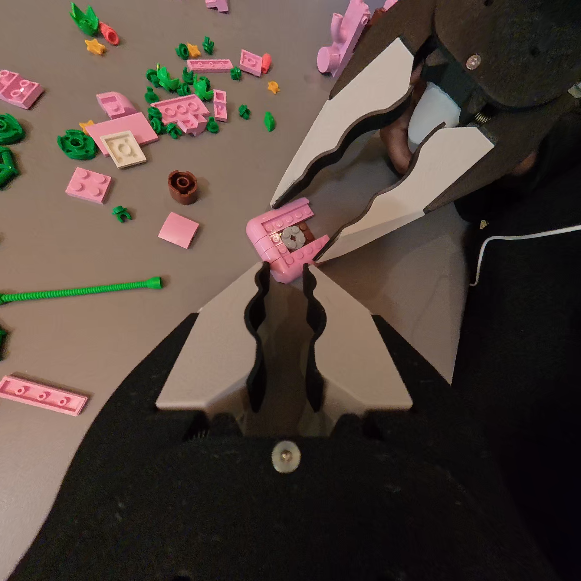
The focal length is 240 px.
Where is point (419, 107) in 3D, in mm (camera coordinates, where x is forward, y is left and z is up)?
(142, -75, 107)

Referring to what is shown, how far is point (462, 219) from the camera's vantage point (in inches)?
9.33

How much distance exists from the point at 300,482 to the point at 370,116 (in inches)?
6.17

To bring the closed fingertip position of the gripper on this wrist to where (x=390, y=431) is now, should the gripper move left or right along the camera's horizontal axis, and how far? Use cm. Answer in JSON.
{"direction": "right", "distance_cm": 2.4}

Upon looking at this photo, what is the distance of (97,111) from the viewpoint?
0.471 feet

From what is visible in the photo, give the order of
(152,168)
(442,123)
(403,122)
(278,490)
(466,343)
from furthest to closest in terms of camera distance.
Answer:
(466,343), (403,122), (152,168), (442,123), (278,490)

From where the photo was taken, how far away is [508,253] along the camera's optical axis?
0.200m

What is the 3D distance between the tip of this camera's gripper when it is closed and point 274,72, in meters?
0.169

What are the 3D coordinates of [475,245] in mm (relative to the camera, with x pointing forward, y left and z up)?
(229, -174, 42)

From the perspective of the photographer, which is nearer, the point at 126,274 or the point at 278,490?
the point at 278,490

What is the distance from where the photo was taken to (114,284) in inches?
4.81

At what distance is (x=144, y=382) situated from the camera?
69mm

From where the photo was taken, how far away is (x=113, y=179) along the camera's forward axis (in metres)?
0.137

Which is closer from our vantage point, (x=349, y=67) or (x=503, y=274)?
(x=349, y=67)

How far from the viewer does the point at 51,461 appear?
102 mm

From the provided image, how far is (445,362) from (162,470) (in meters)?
0.197

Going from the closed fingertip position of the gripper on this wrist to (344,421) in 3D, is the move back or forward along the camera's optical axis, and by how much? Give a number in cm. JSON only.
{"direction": "back", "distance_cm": 9.3}

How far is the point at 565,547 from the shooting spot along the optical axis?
12.6 cm

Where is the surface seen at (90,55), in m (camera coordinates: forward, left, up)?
(0.150, 0.123, 0.145)

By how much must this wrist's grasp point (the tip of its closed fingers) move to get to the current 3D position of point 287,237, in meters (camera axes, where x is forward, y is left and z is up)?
(0.004, 0.002, 0.019)

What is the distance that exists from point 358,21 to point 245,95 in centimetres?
10.2

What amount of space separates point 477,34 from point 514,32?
14 mm

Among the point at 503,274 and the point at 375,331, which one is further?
the point at 503,274

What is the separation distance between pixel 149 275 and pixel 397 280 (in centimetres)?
16.9

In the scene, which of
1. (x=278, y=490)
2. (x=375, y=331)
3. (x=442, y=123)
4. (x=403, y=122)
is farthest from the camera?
(x=403, y=122)

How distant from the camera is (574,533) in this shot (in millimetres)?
123

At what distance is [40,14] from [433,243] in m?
0.307
